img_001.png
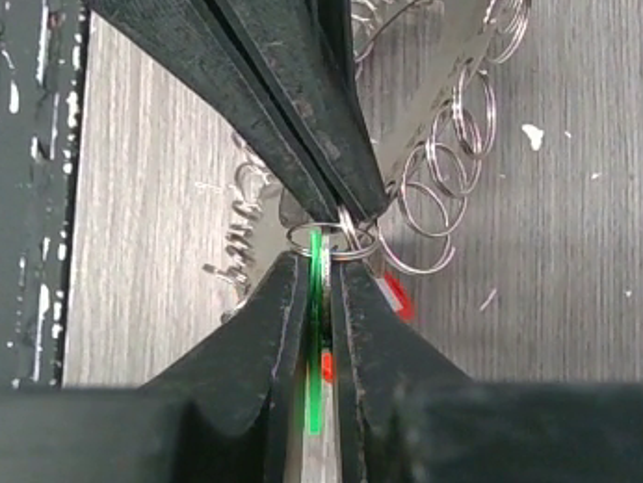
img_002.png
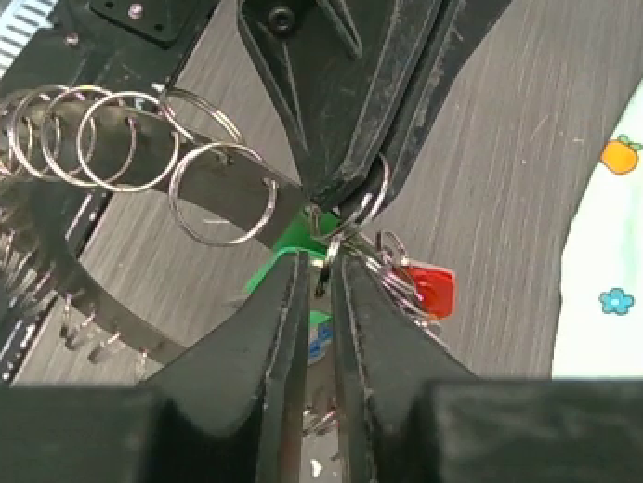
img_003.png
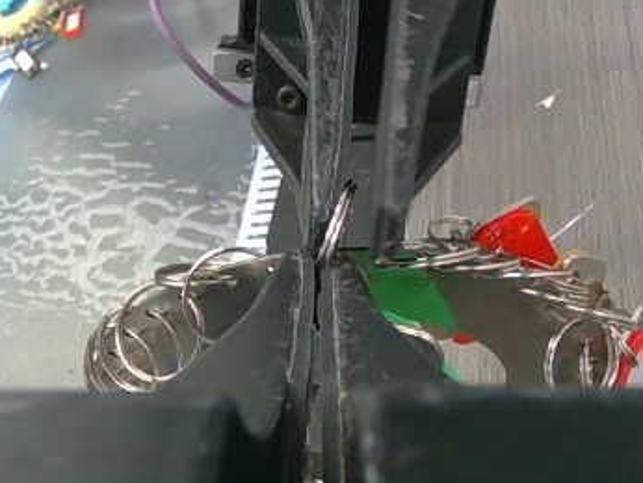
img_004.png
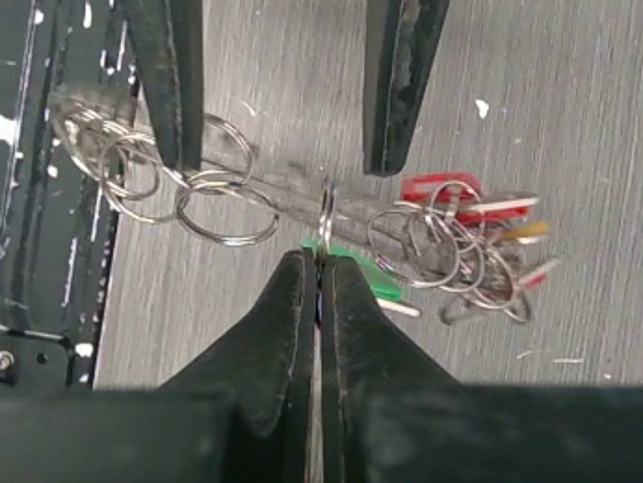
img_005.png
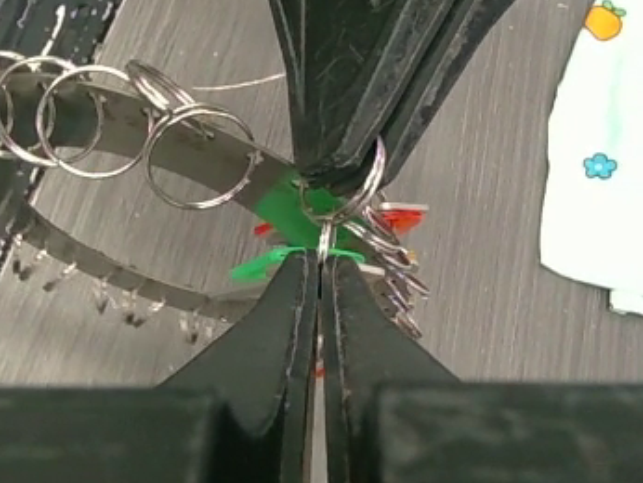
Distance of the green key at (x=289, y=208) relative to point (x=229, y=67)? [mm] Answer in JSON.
{"result_mm": 352}
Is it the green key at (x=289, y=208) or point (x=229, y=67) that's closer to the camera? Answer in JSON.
{"result": "green key at (x=289, y=208)"}
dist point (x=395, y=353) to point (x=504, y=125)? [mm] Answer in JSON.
{"result_mm": 500}
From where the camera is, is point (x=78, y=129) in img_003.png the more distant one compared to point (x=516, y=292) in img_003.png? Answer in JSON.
{"result": true}
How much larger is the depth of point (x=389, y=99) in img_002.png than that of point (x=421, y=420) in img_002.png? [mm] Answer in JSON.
{"result_mm": 121}
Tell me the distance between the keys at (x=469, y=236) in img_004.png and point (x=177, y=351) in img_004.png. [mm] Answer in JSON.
{"result_mm": 177}
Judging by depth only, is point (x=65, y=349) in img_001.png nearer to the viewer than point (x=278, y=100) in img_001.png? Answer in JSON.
{"result": false}
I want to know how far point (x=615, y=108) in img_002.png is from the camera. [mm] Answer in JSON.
{"result_mm": 672}
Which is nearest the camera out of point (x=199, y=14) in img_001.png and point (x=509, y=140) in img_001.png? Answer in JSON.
{"result": "point (x=199, y=14) in img_001.png"}
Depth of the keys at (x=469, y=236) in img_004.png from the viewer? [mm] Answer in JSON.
{"result_mm": 412}
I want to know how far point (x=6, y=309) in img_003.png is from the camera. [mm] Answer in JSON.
{"result_mm": 606}
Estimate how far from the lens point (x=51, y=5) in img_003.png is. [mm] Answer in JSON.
{"result_mm": 836}
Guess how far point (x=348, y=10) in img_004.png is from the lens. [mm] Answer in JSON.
{"result_mm": 398}
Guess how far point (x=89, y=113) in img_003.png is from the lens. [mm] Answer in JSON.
{"result_mm": 707}
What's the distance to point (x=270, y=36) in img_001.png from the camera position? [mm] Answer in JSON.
{"result_mm": 128}
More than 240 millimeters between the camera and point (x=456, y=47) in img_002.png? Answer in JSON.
{"result": false}
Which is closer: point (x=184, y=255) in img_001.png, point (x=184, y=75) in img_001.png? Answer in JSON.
{"result": "point (x=184, y=75) in img_001.png"}
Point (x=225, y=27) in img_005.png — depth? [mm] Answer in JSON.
{"result_mm": 491}
